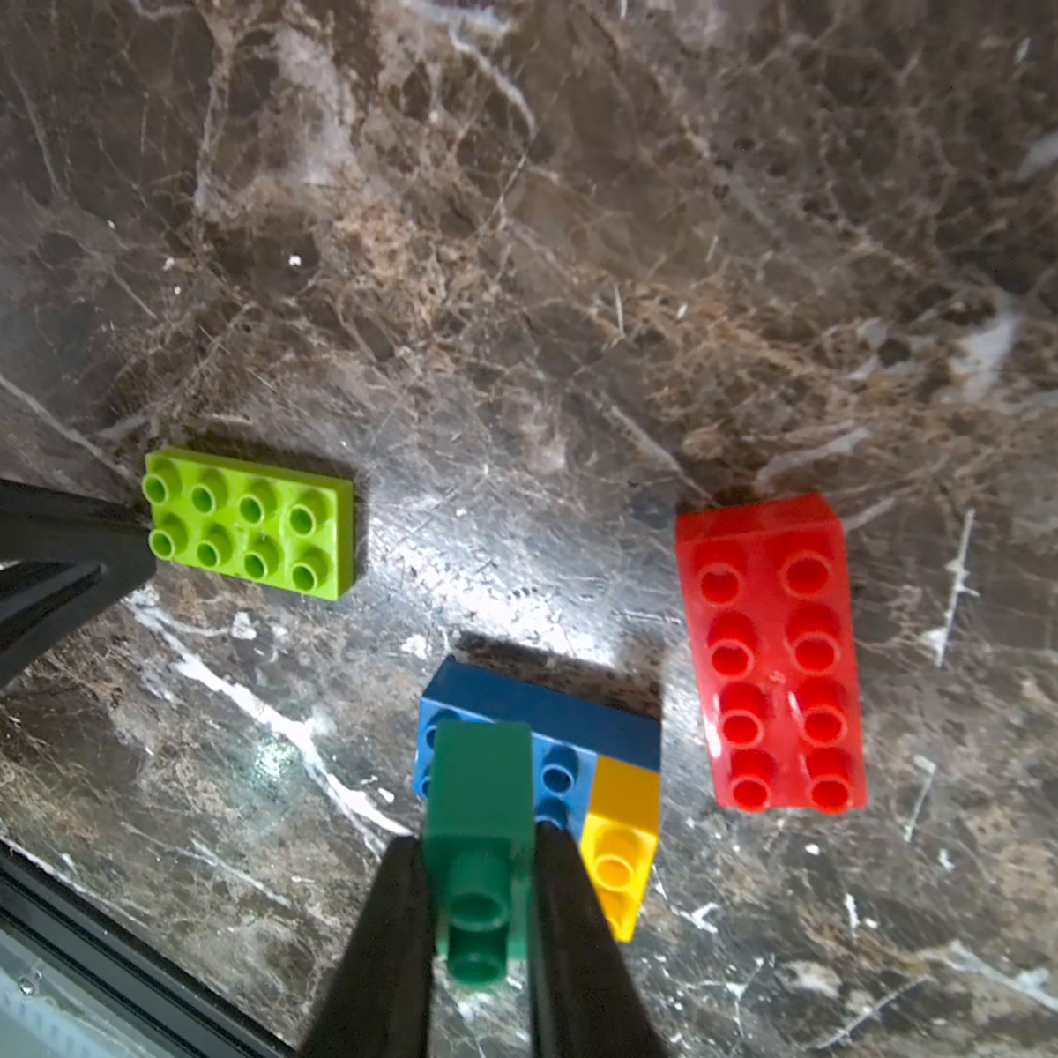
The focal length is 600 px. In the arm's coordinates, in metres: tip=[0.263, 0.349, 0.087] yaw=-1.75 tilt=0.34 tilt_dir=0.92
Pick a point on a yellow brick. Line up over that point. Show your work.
Yellow brick: pixel (621, 828)
Going straight down, the gripper lands at: (484, 866)
Gap right in the picture: about 0.019 m
Gap up in the picture: about -0.023 m (as if seen from straight overhead; perspective puts the point's pixel above the landing spot)
Picture right, in the arm's axes = (cos(yaw), sin(yaw)) = (cos(-1.75), sin(-1.75)) = (-0.178, -0.984)
Picture up, in the arm's axes = (-sin(yaw), cos(yaw)) = (0.984, -0.178)
Move = gap right * picture right + gap up * picture up = 0.019 * (-0.178, -0.984) + (-0.023) * (0.984, -0.178) = (-0.026, -0.015) m
Target = tip + move = (0.263, 0.349) + (-0.026, -0.015) = (0.237, 0.334) m
Distance to move = sqrt((-0.026)^2 + (-0.015)^2) = 0.030 m
Lined up before the move (within 0.02 m)? 0.030 >= 0.02, so no
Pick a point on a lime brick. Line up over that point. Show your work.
Lime brick: pixel (257, 523)
Going straight down, the gripper lands at: (484, 866)
Gap right in the picture: about -0.085 m
Gap up in the picture: about 0.027 m
Picture right, in the arm's axes = (cos(yaw), sin(yaw)) = (cos(-1.75), sin(-1.75)) = (-0.178, -0.984)
Picture up, in the arm's axes = (-sin(yaw), cos(yaw)) = (0.984, -0.178)
Move = gap right * picture right + gap up * picture up = -0.085 * (-0.178, -0.984) + 0.027 * (0.984, -0.178) = (0.042, 0.079) m
Target = tip + move = (0.263, 0.349) + (0.042, 0.079) = (0.305, 0.428) m
Distance to move = sqrt(0.042^2 + 0.079^2) = 0.089 m
Lined up before the move (within 0.02 m)? 0.089 >= 0.02, so no
